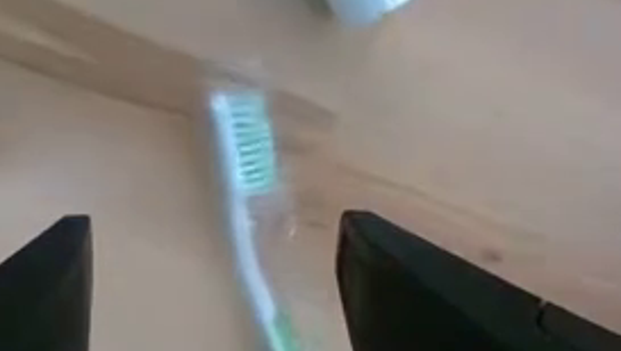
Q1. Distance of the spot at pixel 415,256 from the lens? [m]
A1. around 0.098 metres

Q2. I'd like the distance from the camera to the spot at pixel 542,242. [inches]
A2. around 9.8 inches

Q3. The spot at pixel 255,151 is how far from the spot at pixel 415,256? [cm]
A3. around 11.9 centimetres

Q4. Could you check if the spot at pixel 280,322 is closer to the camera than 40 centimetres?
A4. yes

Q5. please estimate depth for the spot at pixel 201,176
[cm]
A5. around 21.6 centimetres

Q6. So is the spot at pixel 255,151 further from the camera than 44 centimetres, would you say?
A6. no

